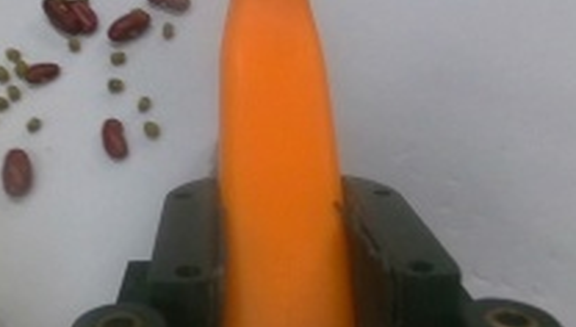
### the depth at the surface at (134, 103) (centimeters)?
Around 19.4 cm

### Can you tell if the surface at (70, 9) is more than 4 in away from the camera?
Yes

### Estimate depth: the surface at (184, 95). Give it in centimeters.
Around 19.7 cm

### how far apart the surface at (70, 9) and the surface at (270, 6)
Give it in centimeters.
Around 13.1 cm

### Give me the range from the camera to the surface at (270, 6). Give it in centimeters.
Around 10.4 cm

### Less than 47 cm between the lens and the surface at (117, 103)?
Yes

